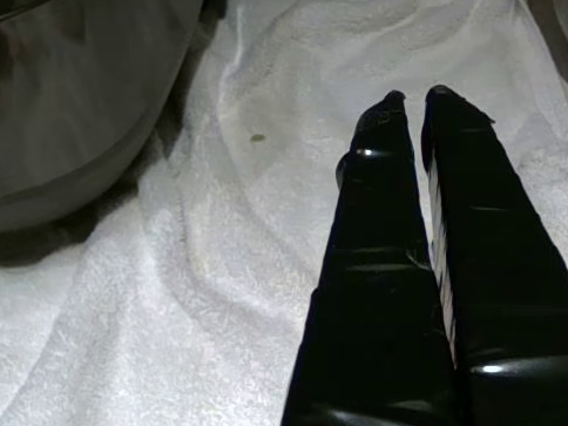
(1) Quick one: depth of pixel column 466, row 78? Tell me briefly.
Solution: The depth is 47.4 cm.
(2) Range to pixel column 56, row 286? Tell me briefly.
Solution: Its depth is about 38.9 cm.
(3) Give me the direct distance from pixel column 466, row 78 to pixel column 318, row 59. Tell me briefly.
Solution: I get 9.7 cm.
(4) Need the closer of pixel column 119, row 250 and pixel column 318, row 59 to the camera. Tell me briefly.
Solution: Pixel column 119, row 250 sits closer.
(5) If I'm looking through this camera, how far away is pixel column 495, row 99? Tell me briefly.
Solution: 45.4 cm from the camera.
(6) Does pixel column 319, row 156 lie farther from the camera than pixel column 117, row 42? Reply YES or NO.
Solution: YES
